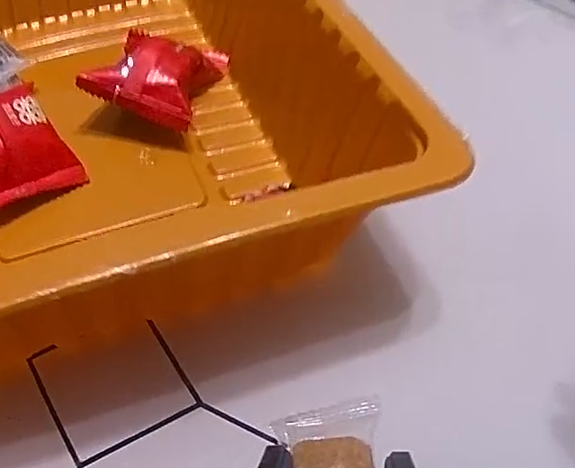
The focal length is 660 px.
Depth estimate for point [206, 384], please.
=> Around 21.4 centimeters.
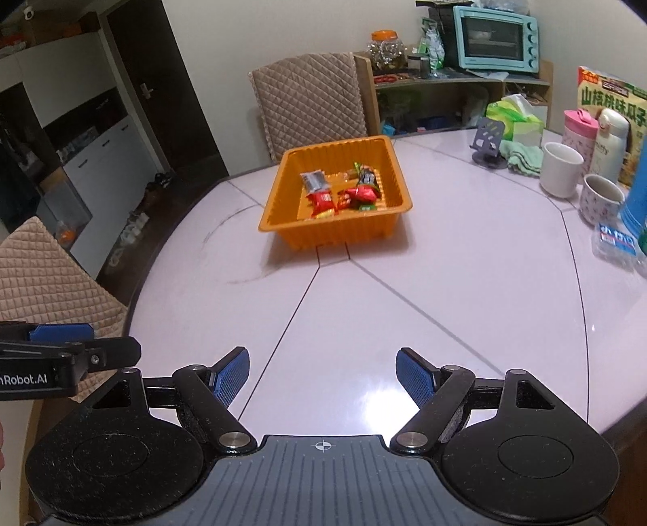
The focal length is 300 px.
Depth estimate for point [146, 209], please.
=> Around 239.7 centimeters.
